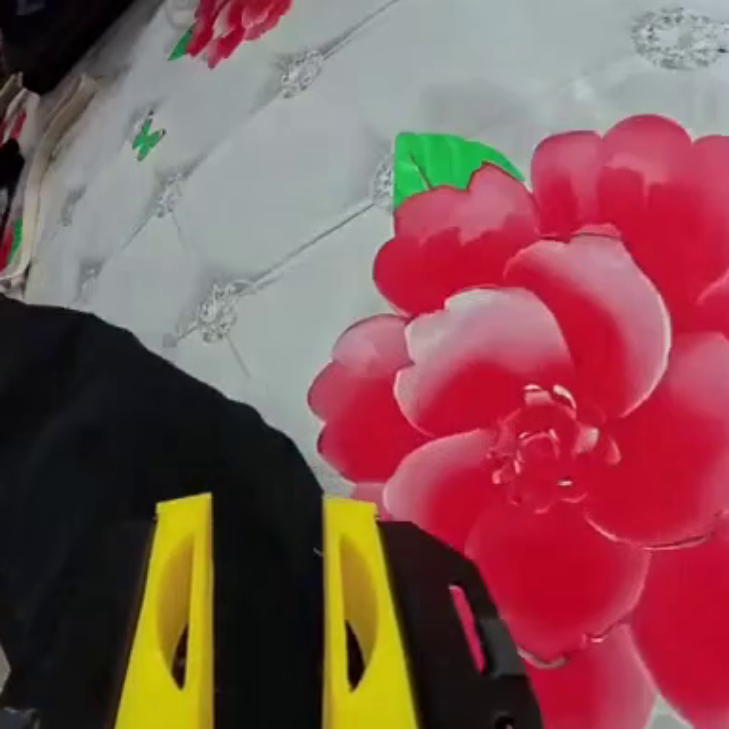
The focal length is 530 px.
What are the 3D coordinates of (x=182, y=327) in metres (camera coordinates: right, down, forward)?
(-0.105, -0.025, 0.302)

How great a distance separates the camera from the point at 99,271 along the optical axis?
397mm

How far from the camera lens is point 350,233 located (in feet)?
0.780

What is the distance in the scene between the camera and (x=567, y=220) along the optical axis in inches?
7.05

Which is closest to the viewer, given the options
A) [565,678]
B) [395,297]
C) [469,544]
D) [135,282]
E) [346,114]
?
[565,678]

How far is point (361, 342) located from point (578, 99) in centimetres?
12.8

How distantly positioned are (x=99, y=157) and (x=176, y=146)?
0.155 meters

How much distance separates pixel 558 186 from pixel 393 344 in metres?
0.085

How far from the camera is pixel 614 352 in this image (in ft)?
0.522

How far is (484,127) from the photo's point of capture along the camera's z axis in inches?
8.23

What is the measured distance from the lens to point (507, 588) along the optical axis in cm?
15.7

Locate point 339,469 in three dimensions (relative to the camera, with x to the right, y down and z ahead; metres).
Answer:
(-0.010, 0.041, 0.209)

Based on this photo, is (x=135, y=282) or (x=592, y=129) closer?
(x=592, y=129)

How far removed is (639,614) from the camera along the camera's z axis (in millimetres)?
131

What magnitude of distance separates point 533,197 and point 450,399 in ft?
0.258

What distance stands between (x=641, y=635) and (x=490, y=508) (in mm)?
62

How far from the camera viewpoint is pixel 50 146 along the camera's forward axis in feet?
1.844

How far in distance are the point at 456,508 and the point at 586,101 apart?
0.512ft

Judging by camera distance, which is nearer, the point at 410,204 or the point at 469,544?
the point at 469,544

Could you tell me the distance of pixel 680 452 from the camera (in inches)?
5.49

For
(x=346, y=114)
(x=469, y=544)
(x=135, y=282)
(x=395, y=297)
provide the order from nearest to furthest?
(x=469, y=544), (x=395, y=297), (x=346, y=114), (x=135, y=282)

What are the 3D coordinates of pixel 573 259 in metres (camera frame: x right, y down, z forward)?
(0.069, -0.037, 0.174)

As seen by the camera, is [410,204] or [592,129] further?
[410,204]
